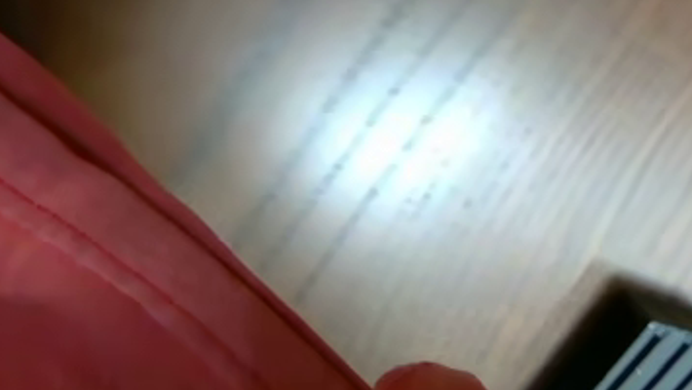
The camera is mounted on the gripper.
[request] i need the depth for the spot at (242, 258)
Answer in millimetres. Just the number.
[reply] 182
[request] How far does the camera sit from the spot at (433, 88)? Answer in millimetres. Just the number.
[reply] 169
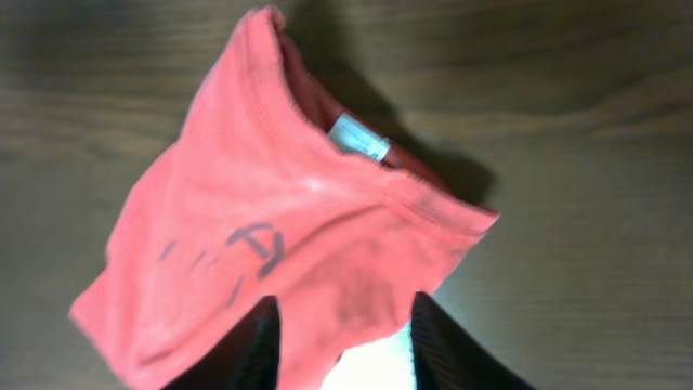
[request] i need the depth for the spot at (426, 104)
Answer in millimetres. Just the number.
[reply] 218
[request] How far does the camera sit from the spot at (81, 224)? Answer in millimetres. Just the number.
[reply] 269
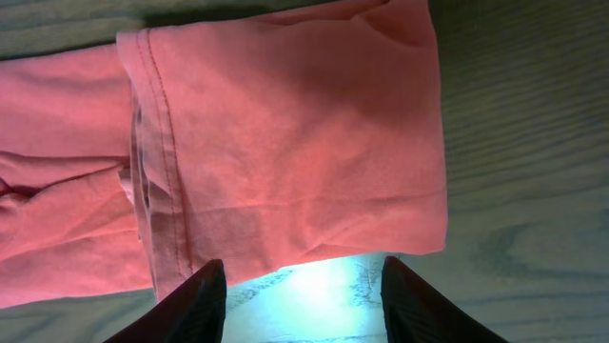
[request] i need the depth for the spot at (191, 131)
Answer in millimetres. Just the number.
[reply] 172
[request] How far does the camera sit from the spot at (328, 120)? Answer in millimetres. Just the number.
[reply] 157
